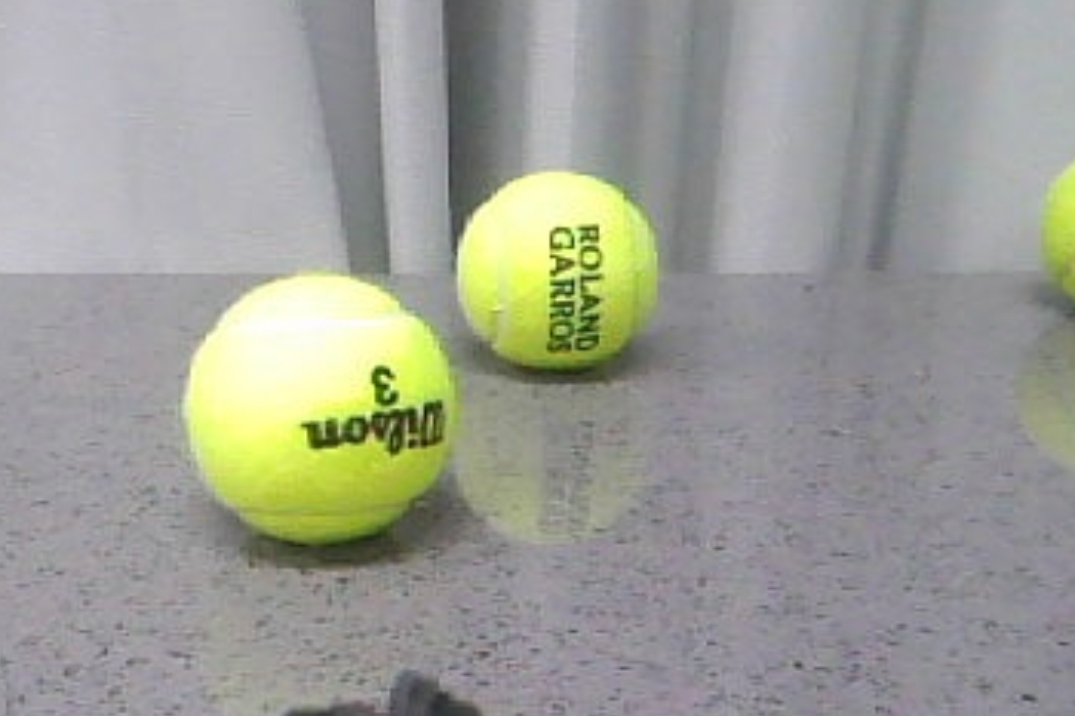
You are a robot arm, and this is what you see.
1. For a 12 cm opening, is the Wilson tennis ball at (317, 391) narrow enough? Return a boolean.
True
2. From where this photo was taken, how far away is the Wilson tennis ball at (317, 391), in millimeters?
354 mm
